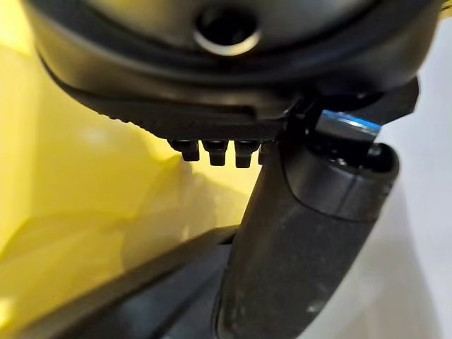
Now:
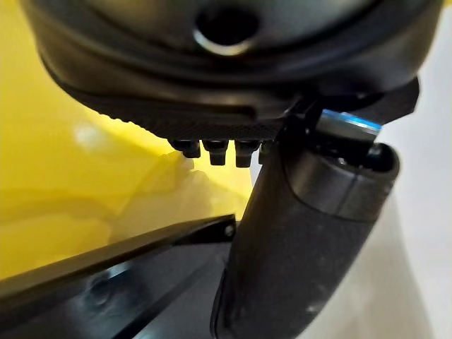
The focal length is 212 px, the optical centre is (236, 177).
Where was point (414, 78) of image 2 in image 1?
on the gripper
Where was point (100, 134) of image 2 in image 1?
[161, 164]
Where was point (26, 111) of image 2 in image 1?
[123, 155]
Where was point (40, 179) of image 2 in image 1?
[133, 199]
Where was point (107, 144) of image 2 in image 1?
[165, 170]
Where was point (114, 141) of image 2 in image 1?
[169, 167]
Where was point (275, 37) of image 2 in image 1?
on the gripper
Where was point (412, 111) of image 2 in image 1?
on the gripper
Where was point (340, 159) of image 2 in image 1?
on the gripper
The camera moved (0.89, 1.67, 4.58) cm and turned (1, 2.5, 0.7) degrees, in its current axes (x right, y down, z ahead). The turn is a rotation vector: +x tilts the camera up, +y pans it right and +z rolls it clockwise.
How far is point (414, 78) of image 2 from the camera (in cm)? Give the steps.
Same point in image 1: it moves with the camera, so can't triangulate
Depth by eye ≈ 5.3 cm
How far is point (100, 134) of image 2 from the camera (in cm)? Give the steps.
Same point in image 1: (161, 164)
Lens distortion: small
Without the rotation = (161, 164) rotated by (-1, -2.5, -0.7) degrees = (150, 169)
Disparity in x = 150 - 100 = 50 px
Pixels from centre = 150 - 236 = -86 px
Depth = (focal length · move right - pixels from centre · move ahead) / disparity = (212 · 0.89 - (-86) · 4.58) / 50 = (188.68 - (-393.88)) / 50 = 582.56 / 50 = 11.7 cm
